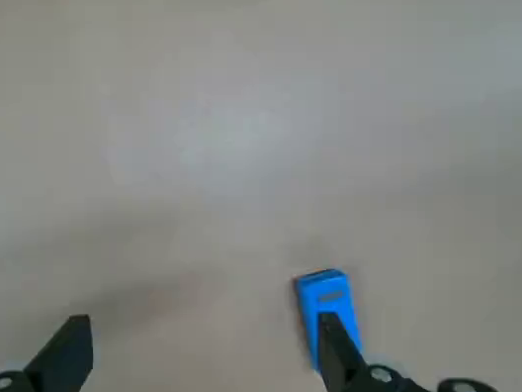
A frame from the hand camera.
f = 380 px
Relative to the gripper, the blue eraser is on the right.
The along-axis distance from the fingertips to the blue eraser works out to 26 cm.
